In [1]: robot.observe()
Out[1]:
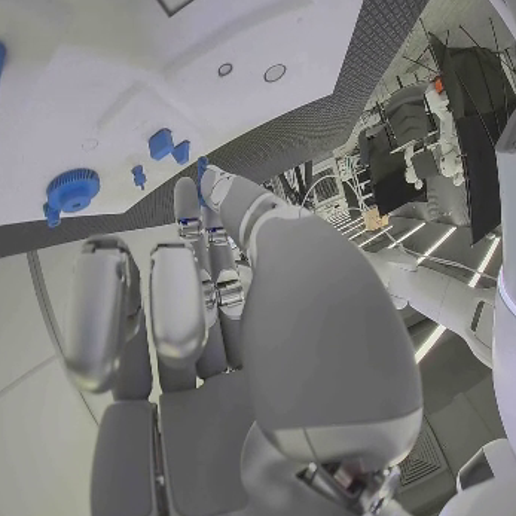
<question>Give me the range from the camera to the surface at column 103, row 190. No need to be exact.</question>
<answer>About 21 centimetres.</answer>
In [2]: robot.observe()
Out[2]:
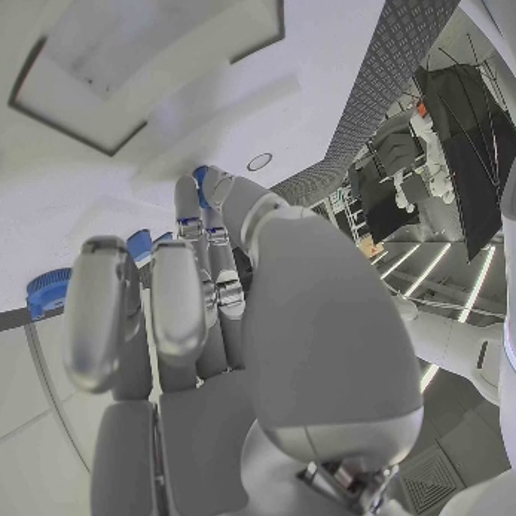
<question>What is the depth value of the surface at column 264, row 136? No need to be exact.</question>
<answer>About 12 centimetres.</answer>
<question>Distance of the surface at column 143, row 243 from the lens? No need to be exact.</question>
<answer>About 16 centimetres.</answer>
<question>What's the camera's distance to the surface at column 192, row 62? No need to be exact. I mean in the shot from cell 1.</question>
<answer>About 11 centimetres.</answer>
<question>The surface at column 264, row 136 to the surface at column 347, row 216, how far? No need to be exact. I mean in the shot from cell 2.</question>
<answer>About 311 centimetres.</answer>
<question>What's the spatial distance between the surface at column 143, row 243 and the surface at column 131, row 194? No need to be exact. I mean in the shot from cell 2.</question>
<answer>About 6 centimetres.</answer>
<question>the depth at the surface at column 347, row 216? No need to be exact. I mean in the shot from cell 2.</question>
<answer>About 288 centimetres.</answer>
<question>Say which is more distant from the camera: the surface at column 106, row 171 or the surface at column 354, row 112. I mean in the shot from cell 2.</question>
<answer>The surface at column 354, row 112.</answer>
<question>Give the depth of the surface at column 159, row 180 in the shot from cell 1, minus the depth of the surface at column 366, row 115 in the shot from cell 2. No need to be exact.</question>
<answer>11 centimetres.</answer>
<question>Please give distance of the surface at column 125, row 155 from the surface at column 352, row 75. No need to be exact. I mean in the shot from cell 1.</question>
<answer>About 28 centimetres.</answer>
